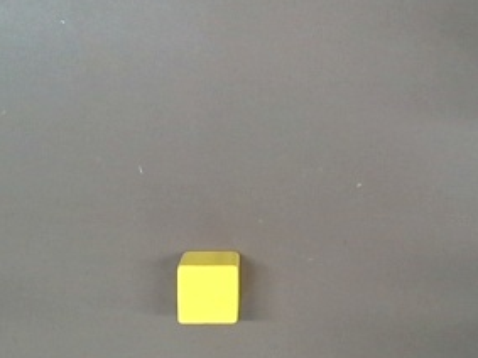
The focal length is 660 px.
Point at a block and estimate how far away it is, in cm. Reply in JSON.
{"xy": [208, 287], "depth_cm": 53.1}
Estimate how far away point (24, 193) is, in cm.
57.9
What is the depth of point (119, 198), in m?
0.578
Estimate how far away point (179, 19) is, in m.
0.559
